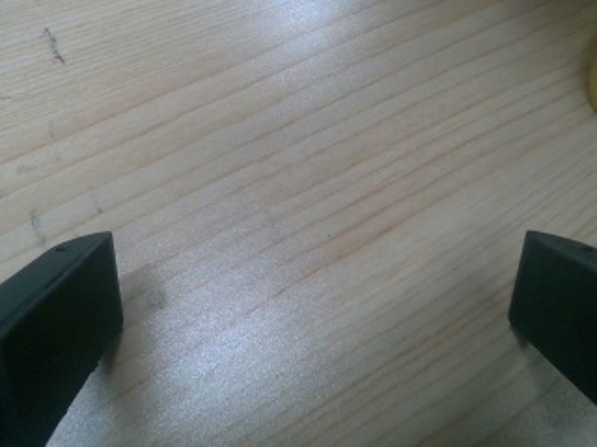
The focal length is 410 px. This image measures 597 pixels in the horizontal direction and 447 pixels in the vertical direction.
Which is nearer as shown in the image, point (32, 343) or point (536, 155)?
point (32, 343)

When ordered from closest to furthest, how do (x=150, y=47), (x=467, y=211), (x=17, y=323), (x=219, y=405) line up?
(x=17, y=323) → (x=219, y=405) → (x=467, y=211) → (x=150, y=47)

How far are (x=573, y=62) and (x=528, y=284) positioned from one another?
101 mm

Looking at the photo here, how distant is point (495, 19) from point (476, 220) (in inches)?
3.37

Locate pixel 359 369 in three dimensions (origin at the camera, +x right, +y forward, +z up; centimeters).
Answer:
(1.4, 9.5, -3.4)

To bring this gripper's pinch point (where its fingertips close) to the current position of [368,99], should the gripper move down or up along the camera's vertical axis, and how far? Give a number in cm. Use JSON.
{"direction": "up", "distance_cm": 4.7}

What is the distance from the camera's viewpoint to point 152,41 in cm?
13.7

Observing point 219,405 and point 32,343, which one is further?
point 219,405

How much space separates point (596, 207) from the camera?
0.118m

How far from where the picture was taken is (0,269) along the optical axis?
9.9cm

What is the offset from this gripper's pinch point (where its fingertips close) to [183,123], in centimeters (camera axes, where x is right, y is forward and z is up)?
(-3.8, 0.9, 3.8)

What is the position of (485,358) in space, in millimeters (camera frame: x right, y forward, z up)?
(44, 98, -32)

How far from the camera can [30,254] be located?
10.1 cm

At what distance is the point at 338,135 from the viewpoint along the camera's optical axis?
0.407 feet

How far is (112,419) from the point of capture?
0.087 meters

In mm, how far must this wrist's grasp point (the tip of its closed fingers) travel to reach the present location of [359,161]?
31

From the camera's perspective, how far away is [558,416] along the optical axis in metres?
0.094

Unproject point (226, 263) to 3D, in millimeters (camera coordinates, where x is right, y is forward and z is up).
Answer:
(-19, 104, -10)

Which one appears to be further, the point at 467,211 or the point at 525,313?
the point at 467,211

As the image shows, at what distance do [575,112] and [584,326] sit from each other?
89mm

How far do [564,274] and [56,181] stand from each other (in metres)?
0.124

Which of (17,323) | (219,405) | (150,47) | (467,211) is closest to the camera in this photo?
(17,323)

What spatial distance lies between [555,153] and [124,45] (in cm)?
14.3

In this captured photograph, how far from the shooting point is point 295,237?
0.356 ft

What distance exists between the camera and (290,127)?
0.407ft

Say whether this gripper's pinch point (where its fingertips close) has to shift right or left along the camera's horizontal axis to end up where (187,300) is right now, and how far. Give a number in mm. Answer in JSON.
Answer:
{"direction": "left", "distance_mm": 30}

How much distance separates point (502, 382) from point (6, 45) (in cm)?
18.2
